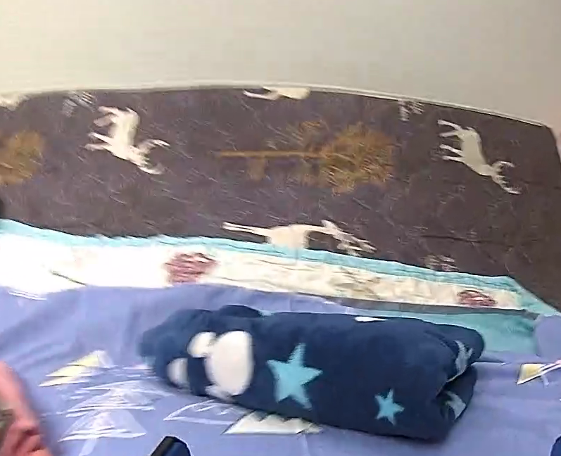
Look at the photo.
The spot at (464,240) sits 99.8 cm from the camera.
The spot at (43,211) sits 98.0 cm from the camera.
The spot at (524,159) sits 114.7 cm from the camera.
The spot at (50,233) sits 90.7 cm from the camera.
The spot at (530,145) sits 117.0 cm from the camera.
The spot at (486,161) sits 113.5 cm from the camera.
